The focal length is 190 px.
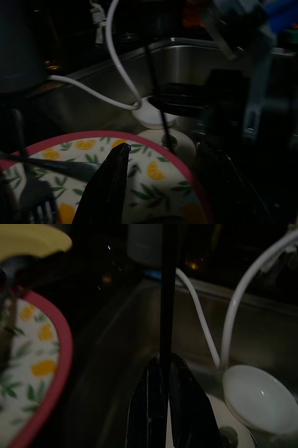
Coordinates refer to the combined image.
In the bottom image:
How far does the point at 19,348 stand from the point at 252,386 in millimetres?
413

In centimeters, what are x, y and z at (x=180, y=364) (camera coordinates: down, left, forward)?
(1.5, -1.5, 8.8)

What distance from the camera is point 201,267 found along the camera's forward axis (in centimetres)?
39.4

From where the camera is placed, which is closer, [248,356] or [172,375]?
[172,375]

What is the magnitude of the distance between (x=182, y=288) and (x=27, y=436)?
346mm

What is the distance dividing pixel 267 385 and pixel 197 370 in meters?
0.147

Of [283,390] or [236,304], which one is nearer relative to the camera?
[236,304]

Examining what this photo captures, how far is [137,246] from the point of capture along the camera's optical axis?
0.356m

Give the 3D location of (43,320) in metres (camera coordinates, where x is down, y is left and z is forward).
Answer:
(-0.009, 0.076, 0.137)

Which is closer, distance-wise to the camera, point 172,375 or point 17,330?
point 172,375

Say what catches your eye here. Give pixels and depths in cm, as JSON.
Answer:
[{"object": "thin black chopstick", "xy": [166, 293], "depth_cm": 7.8}]

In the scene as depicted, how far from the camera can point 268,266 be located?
1.193ft

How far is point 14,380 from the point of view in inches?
4.46

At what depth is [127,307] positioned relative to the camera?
302mm

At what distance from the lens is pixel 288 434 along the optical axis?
1.091ft

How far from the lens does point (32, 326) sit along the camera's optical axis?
5.33 inches

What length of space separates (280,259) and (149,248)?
251 millimetres

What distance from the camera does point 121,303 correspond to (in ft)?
0.933
